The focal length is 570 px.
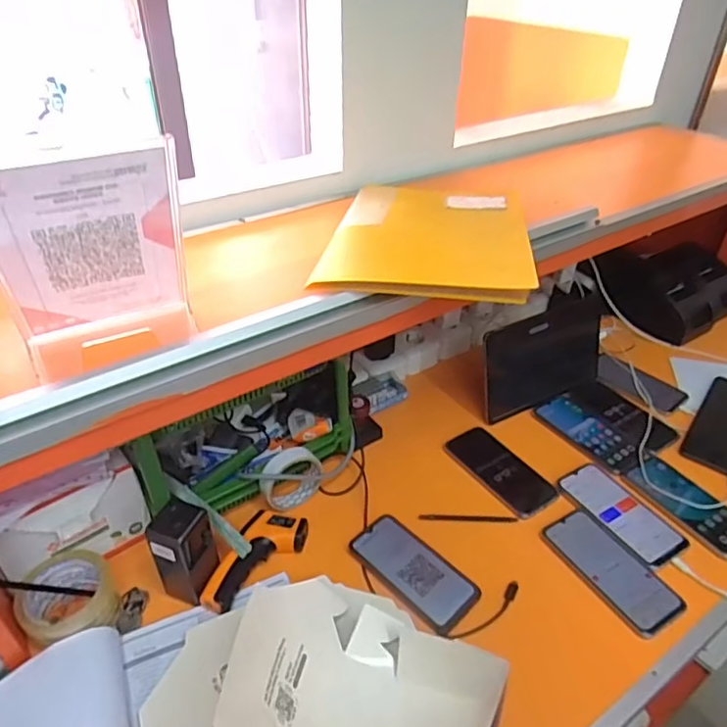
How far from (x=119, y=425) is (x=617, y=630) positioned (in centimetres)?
58.6

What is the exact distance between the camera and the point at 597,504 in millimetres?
797

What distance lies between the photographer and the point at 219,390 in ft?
1.842

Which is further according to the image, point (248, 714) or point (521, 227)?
point (521, 227)

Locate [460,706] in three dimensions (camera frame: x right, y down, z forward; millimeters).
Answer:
(94, 336, 560)

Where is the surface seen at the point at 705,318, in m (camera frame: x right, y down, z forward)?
(0.670, -0.087, 1.122)

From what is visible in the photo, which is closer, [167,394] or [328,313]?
[167,394]

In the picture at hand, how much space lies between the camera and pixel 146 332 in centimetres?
59.0

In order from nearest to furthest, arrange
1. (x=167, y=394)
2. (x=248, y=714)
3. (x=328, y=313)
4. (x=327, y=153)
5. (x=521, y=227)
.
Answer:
1. (x=248, y=714)
2. (x=167, y=394)
3. (x=328, y=313)
4. (x=521, y=227)
5. (x=327, y=153)

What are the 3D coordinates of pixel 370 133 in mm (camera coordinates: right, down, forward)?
(11, -355, 885)

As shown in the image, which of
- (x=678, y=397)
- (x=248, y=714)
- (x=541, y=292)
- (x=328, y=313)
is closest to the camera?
(x=248, y=714)

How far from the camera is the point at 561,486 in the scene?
0.826 metres

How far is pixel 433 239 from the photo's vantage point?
28.72 inches

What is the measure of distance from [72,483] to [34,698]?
215 millimetres

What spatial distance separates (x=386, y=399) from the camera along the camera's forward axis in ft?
3.123

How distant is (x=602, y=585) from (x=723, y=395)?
509 millimetres

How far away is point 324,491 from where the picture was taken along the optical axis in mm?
814

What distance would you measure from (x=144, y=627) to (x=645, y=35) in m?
1.487

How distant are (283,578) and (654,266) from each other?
38.14 inches

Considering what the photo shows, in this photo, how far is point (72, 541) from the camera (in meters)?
0.664

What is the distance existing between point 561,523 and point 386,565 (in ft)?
0.809

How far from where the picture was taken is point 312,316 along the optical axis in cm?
60.6

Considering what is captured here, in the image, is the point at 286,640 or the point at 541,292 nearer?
the point at 286,640
